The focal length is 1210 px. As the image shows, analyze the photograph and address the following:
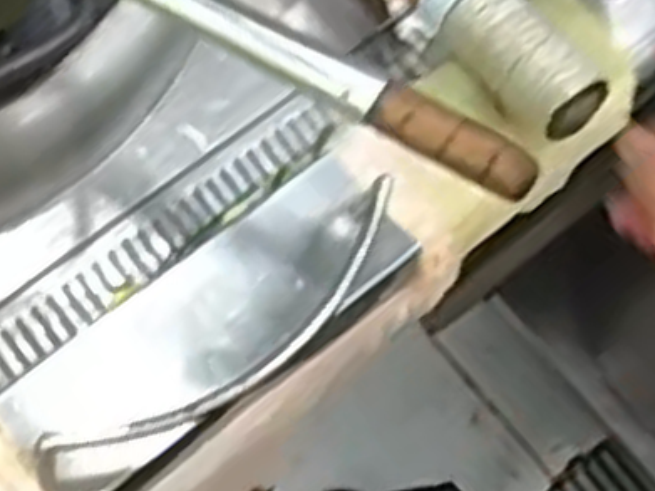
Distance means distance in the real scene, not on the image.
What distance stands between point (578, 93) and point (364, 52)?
16.0cm

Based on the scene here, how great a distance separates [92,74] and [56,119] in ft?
0.121

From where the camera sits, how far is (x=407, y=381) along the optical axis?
140.6cm

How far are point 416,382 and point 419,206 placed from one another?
0.700m

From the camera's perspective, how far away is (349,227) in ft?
2.327

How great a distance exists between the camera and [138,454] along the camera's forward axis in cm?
66.2

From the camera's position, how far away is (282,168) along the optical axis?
2.581ft

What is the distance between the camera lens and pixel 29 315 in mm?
727

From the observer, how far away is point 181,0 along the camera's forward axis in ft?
1.846

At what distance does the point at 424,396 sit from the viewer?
4.612ft

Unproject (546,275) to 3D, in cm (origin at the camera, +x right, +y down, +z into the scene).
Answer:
(22.6, 3.0, 133.9)

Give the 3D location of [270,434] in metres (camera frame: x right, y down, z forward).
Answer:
(-0.036, 0.115, 0.755)

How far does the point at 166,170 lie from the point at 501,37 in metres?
0.220

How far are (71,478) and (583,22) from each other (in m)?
0.419

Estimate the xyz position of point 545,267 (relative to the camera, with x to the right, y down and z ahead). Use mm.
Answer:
(224, 21, 1338)

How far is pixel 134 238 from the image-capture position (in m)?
0.757

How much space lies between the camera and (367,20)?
0.832 metres
